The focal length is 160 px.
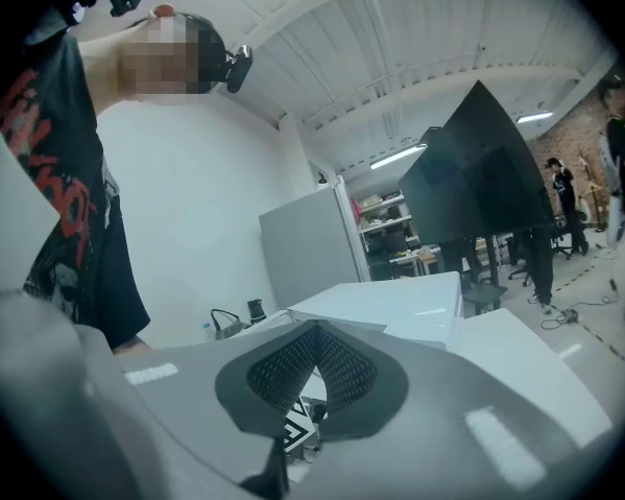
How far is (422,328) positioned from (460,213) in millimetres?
1078

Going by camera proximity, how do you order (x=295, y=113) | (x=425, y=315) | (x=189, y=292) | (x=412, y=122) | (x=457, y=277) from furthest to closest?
(x=412, y=122)
(x=295, y=113)
(x=189, y=292)
(x=457, y=277)
(x=425, y=315)

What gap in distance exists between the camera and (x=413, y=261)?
2289 mm

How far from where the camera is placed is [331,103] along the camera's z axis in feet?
5.150

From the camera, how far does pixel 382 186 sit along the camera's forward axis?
3539mm

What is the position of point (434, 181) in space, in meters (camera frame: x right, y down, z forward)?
(0.914, -0.513, 0.937)

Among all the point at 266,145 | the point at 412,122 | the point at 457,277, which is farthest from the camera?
the point at 412,122

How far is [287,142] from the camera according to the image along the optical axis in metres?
1.622

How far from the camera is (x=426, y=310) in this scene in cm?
23.0

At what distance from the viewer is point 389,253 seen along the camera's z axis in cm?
278.3

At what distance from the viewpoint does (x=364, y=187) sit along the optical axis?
11.601 feet

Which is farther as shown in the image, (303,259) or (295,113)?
(295,113)

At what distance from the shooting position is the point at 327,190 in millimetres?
800

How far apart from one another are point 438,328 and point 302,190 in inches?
61.74

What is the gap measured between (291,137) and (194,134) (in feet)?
3.688

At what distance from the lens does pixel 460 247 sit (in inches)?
52.39

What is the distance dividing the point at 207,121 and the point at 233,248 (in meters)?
1.021

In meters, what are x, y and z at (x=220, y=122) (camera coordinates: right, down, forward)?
(-0.770, -1.037, 0.978)

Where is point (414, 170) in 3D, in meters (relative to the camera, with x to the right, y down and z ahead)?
(0.881, -0.683, 1.121)

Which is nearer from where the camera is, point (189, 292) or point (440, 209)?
point (189, 292)

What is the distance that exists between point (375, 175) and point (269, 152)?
113.59 inches

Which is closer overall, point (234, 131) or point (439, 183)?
point (439, 183)

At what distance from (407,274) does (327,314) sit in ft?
8.308
